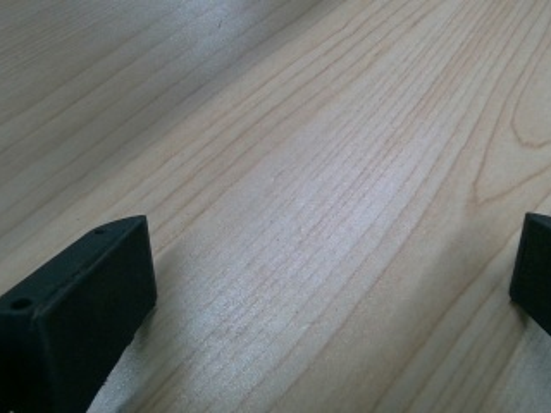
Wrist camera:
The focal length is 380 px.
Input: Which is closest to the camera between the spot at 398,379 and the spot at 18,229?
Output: The spot at 398,379 is closer.
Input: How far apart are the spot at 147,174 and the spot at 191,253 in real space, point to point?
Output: Somewhere around 40 mm.
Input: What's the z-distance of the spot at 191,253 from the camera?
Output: The camera is 132 mm from the spot at 191,253.
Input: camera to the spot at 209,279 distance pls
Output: Approximately 127 mm.
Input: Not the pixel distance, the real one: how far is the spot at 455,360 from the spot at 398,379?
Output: approx 19 mm
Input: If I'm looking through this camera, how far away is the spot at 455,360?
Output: About 111 mm.
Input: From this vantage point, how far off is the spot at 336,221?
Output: Looks like 134 mm.
